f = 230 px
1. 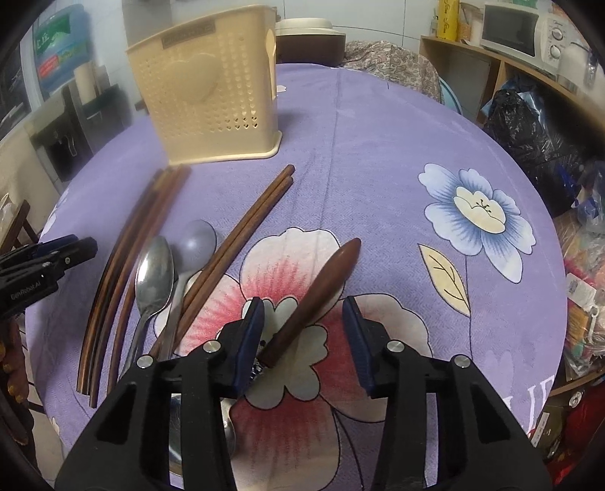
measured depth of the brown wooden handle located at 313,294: 12.9cm.
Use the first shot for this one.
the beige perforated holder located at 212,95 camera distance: 16.3cm.
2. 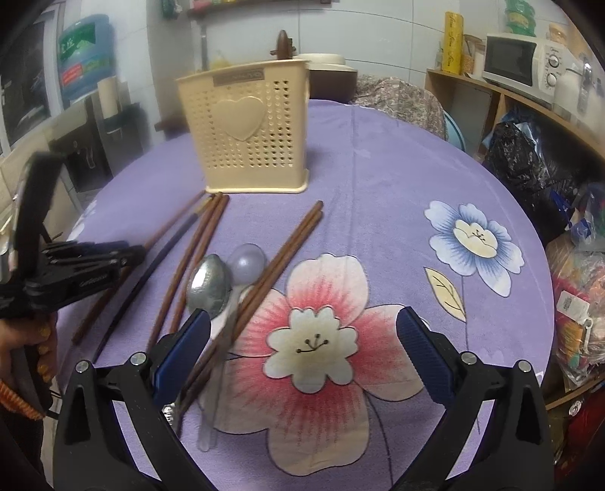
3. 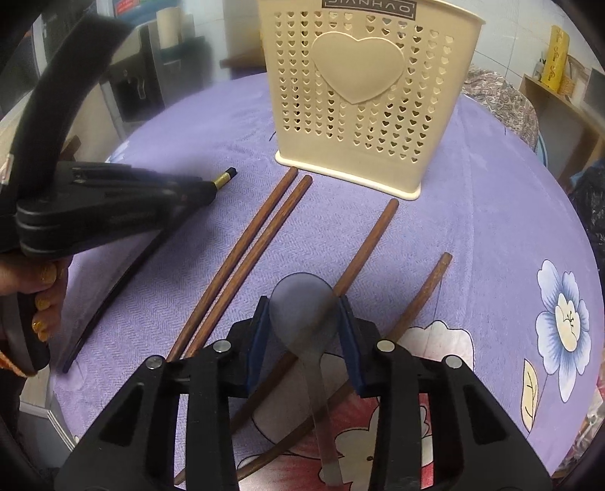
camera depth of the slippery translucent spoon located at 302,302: 11.7cm.
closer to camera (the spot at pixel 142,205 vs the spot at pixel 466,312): The spot at pixel 142,205.
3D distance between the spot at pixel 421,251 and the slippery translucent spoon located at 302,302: 8.9cm.
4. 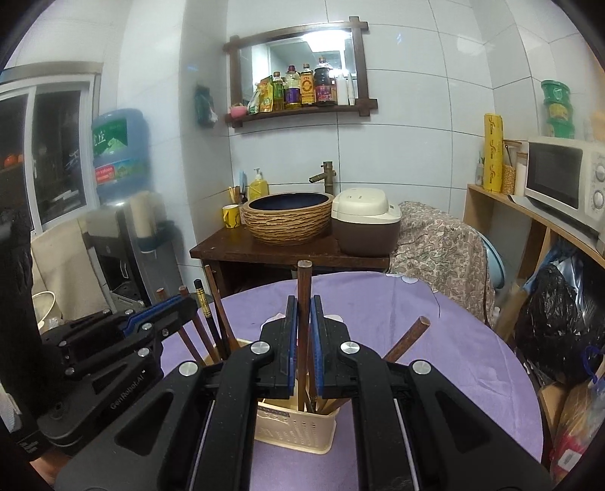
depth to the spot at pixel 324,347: 7.9cm.
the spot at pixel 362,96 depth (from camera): 89.6cm.
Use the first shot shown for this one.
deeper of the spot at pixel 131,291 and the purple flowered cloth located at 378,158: The purple flowered cloth located at 378,158.
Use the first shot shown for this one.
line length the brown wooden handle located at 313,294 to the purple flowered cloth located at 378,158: 15.8cm.
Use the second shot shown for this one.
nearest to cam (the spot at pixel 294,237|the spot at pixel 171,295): The spot at pixel 171,295.
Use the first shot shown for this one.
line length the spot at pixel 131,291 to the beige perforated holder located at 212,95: 17.4cm.
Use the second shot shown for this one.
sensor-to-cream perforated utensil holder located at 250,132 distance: 21.6cm.
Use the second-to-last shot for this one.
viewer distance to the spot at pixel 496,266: 13.6cm.
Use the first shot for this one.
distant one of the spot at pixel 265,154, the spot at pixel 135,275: The spot at pixel 265,154.
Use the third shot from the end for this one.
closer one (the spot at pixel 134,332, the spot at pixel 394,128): The spot at pixel 134,332.
